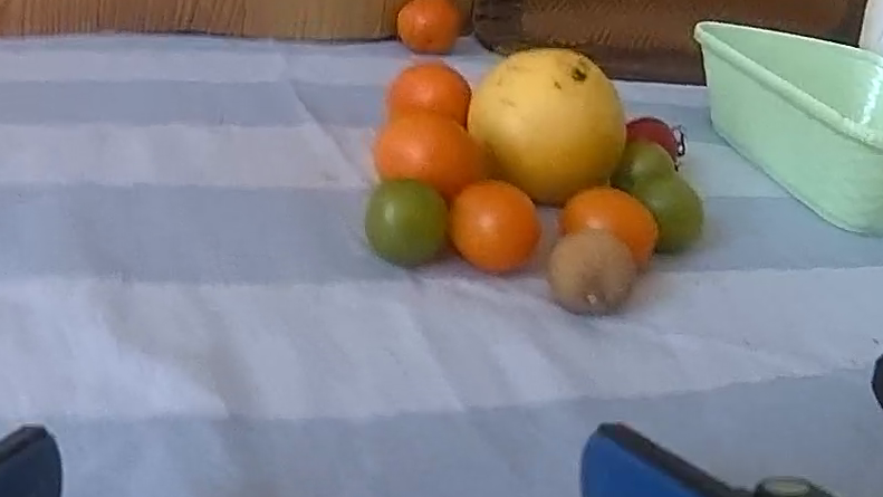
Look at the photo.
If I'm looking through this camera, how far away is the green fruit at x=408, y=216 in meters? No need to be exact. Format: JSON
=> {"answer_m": 0.27}
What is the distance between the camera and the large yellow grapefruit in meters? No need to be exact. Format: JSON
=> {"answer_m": 0.30}
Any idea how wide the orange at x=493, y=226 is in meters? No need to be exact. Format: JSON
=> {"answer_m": 0.03}
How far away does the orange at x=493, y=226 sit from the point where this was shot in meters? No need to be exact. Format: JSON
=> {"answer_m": 0.27}
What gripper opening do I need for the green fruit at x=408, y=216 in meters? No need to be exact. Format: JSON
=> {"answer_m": 0.03}
